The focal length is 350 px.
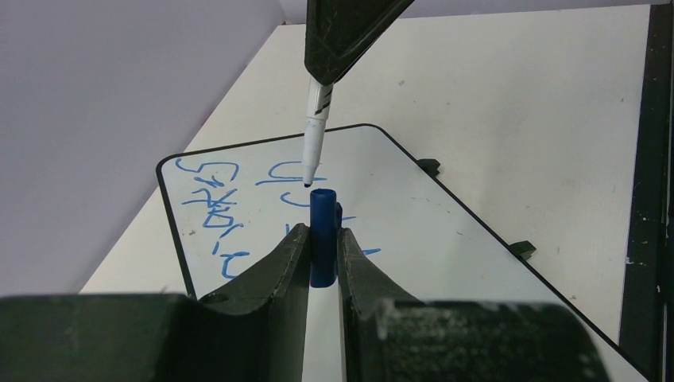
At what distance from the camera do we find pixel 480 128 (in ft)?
1.56

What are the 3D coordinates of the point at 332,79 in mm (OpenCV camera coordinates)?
(-1, -45, 135)

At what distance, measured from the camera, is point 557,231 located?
0.37 metres

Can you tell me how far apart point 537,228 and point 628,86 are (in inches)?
9.41

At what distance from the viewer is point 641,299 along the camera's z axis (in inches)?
12.46

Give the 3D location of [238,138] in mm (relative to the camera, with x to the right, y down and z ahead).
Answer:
(-183, -106, 647)

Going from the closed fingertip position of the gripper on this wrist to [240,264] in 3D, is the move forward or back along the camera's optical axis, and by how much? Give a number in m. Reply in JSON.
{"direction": "forward", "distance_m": 0.142}

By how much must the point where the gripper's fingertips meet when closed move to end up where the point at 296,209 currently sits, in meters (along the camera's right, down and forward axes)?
(-0.034, -0.002, 0.201)

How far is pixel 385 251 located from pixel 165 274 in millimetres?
373

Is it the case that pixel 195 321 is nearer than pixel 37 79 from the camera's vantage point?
Yes

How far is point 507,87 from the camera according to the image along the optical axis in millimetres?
498

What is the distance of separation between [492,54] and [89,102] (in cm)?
63.9

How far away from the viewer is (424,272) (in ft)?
1.02

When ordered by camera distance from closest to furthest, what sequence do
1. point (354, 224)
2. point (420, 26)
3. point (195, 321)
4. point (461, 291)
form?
1. point (195, 321)
2. point (461, 291)
3. point (354, 224)
4. point (420, 26)

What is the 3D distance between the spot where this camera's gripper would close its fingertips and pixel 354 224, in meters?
0.20

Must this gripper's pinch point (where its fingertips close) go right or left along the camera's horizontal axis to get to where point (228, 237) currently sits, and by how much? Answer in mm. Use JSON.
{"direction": "left", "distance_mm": 92}

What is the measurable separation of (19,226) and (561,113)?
2.516ft

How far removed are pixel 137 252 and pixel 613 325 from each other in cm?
64.2

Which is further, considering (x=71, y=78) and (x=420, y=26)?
(x=420, y=26)

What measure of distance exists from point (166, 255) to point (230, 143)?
0.23 meters

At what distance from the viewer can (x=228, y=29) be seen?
725mm

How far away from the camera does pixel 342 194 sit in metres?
0.38

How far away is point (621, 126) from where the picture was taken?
40.9cm

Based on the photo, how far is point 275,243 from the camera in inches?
12.37

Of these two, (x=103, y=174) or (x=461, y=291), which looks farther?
(x=103, y=174)

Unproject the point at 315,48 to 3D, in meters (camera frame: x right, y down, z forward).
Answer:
(-0.007, -0.055, 0.130)

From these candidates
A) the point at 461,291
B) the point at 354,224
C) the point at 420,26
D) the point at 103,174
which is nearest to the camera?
the point at 461,291
